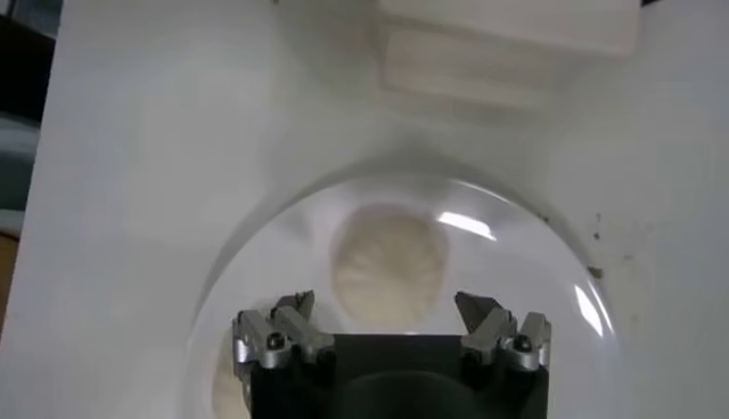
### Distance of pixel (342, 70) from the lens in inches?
around 11.9 in

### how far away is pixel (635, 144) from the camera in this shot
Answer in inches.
around 12.2 in

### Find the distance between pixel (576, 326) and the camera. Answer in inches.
around 11.3 in

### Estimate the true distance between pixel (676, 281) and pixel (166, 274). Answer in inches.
around 15.6 in

